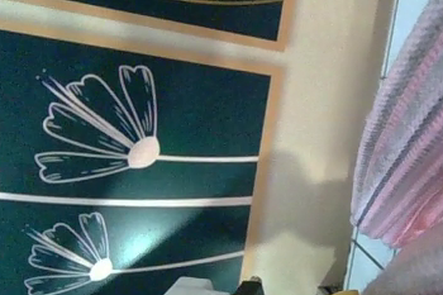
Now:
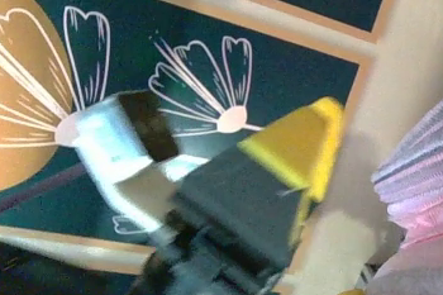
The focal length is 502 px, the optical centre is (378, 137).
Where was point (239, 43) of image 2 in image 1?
[138, 71]
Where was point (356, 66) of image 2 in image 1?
[267, 78]
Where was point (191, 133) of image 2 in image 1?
[100, 174]
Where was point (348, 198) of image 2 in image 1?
[288, 218]
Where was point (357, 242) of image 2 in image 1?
[307, 265]
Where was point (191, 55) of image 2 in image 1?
[87, 90]
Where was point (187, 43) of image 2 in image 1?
[80, 78]
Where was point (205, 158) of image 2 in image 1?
[123, 199]
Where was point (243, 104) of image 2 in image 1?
[153, 134]
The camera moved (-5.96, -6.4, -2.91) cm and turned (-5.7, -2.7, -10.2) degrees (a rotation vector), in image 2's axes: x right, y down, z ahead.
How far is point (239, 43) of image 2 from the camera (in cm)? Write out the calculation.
Same point in image 1: (138, 71)
Lens distortion: small
Corrected for the turn = (138, 71) rotated by (5.7, 2.7, 10.2) degrees = (181, -18)
Shift in y = -18 − 43 = -61 px
Pixels from centre = -18 − 137 = -155 px
Depth = (focal length × move down − pixels from centre × move ahead) ÷ shift = (502 × (-6.4) − (-155) × (-2.91)) ÷ (-61) = (-3212.8 − 451.05) ÷ (-61) = -3663.85 ÷ (-61) = 60.1 cm
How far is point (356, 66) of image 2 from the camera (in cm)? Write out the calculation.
Same point in image 1: (267, 78)
Lens distortion: small
Corrected for the turn = (267, 78) rotated by (5.7, 2.7, 10.2) degrees = (306, 11)
Shift in y = 11 − 66 = -55 px
Pixels from centre = 11 − 137 = -126 px
Depth = (focal length × move down − pixels from centre × move ahead) ÷ shift = (502 × (-6.4) − (-126) × (-2.91)) ÷ (-55) = (-3212.8 − 366.66) ÷ (-55) = -3579.46 ÷ (-55) = 65.1 cm
